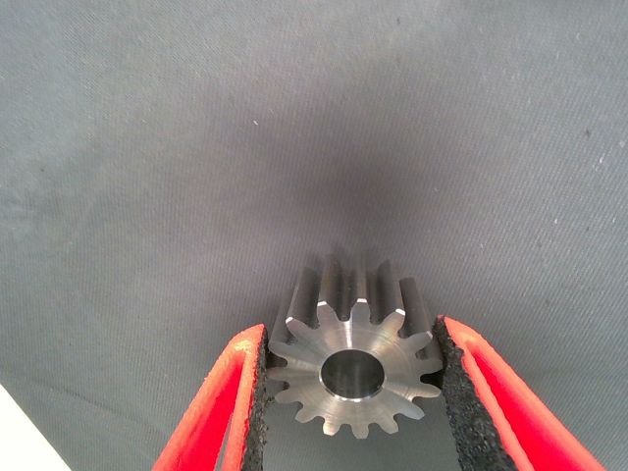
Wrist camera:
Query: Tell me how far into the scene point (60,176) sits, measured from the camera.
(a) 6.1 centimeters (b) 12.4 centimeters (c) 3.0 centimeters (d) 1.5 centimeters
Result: b
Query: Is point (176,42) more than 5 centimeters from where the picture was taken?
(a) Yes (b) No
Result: a
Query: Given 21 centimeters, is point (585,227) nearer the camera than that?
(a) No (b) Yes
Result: b
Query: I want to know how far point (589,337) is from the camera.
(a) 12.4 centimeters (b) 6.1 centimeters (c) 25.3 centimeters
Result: a
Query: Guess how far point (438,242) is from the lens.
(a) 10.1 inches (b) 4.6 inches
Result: b
